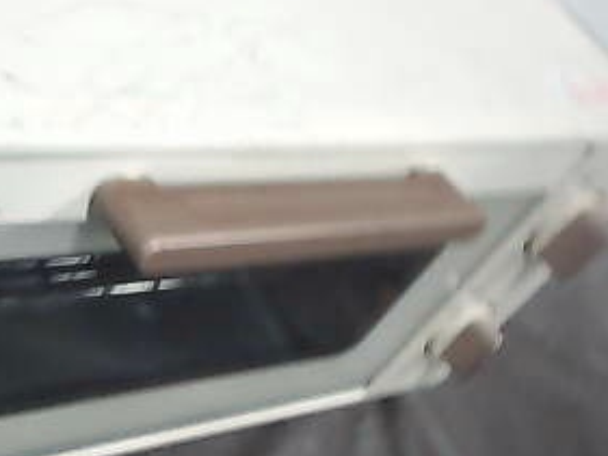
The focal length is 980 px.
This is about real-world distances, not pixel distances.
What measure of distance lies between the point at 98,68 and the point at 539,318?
488mm

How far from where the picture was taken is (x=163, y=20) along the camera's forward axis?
0.293m

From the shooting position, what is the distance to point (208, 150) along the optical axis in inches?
10.50

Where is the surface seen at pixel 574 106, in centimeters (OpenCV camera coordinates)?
(10.1, -4.5, 39.6)

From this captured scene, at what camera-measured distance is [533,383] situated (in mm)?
628

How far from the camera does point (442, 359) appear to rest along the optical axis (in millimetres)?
489

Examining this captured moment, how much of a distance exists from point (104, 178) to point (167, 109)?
0.026 meters

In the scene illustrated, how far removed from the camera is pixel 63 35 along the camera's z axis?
0.862 ft

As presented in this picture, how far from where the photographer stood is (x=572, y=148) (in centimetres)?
38.7

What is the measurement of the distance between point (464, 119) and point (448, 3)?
8.4cm

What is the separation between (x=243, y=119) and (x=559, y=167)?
16.3 cm

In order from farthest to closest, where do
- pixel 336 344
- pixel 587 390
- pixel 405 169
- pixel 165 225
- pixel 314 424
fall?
pixel 587 390 → pixel 314 424 → pixel 336 344 → pixel 405 169 → pixel 165 225

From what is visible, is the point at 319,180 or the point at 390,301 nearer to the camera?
the point at 319,180

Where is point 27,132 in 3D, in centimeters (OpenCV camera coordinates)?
(-6.5, -2.3, 23.0)

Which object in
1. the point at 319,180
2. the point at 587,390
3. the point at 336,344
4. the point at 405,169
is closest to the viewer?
the point at 319,180

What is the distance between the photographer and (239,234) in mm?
262

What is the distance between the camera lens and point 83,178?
0.817ft

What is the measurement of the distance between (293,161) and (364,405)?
27.4 centimetres

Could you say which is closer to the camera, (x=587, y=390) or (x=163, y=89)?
(x=163, y=89)

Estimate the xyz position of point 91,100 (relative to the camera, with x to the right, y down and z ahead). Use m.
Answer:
(-0.054, -0.033, 0.249)

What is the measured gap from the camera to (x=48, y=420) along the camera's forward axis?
1.165 feet

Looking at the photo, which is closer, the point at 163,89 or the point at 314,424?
the point at 163,89
